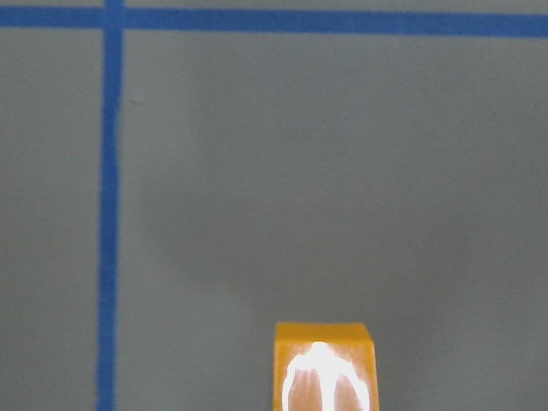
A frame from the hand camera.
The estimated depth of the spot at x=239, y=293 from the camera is 8.6 inches.
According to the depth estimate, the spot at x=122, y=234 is 8.8 inches from the camera.
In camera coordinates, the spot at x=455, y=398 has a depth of 8.2 inches.
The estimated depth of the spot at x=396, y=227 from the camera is 8.2 inches.
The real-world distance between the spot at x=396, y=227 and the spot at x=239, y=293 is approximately 3.1 inches.
